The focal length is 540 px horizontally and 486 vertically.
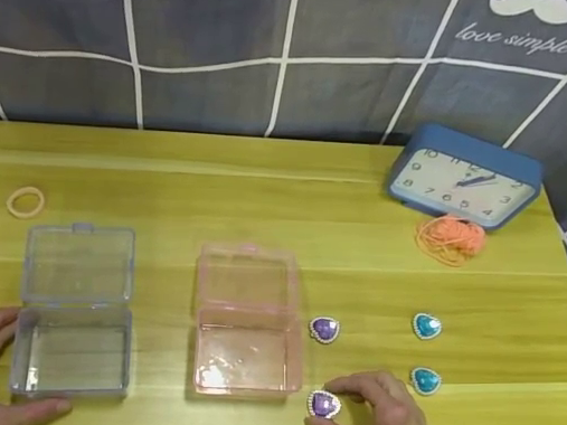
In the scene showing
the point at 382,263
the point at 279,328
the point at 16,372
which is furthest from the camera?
the point at 382,263

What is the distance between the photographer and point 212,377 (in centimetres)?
49.4

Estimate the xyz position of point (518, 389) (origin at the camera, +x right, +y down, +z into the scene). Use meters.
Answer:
(0.243, 0.204, 0.560)

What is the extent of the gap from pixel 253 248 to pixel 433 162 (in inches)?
8.95

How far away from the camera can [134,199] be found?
0.58 meters

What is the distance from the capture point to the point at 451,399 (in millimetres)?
533

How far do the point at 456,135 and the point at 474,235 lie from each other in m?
0.13

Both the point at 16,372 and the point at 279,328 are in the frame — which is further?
the point at 279,328

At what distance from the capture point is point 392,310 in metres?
0.58

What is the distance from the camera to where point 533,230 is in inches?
27.27

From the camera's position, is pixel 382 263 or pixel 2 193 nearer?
pixel 2 193

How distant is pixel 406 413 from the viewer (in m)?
0.45

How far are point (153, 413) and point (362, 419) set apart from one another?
202 mm

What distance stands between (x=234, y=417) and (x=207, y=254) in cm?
18.3

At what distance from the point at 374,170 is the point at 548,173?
0.741 feet

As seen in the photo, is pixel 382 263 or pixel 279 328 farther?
pixel 382 263

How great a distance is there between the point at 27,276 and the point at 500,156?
50.2cm

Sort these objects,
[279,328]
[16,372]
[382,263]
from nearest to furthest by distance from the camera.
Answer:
[16,372], [279,328], [382,263]

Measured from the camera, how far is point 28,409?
400 mm

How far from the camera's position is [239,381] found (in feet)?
1.64

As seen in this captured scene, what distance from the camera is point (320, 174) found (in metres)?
0.66

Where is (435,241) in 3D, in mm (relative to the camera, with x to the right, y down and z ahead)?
(174, 38, 634)

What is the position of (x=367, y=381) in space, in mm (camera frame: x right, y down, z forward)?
(78, 175, 494)
